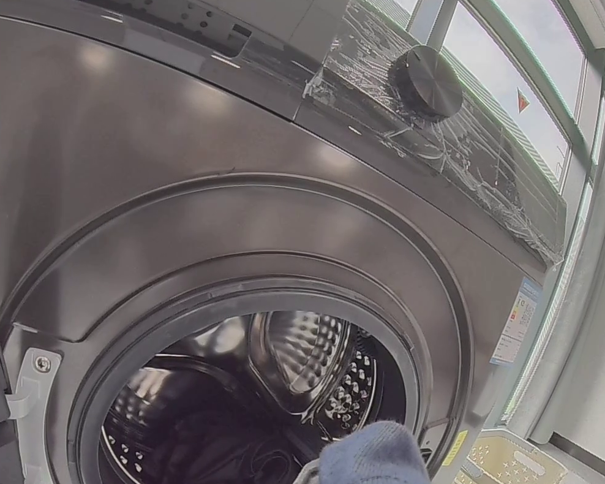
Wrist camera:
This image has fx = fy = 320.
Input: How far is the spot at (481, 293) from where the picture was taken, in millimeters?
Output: approximately 283 mm
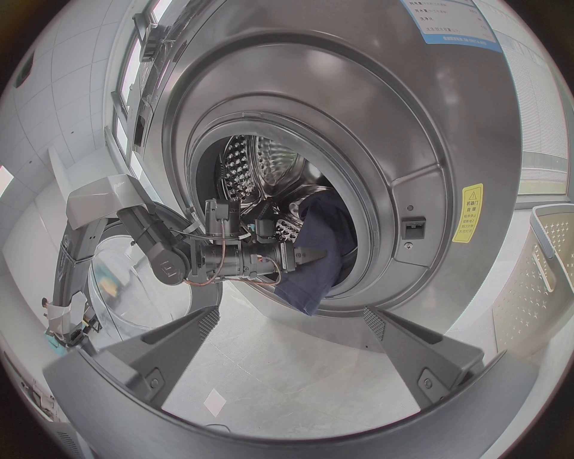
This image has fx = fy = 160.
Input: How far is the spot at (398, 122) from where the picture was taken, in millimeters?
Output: approximately 77 mm
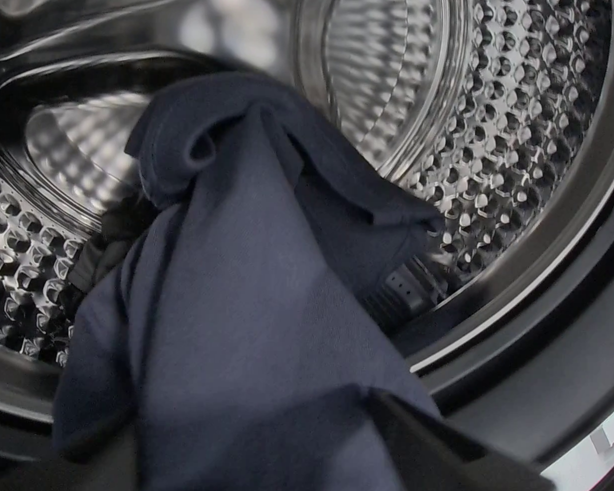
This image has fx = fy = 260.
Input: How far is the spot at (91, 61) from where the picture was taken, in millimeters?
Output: approximately 130 mm
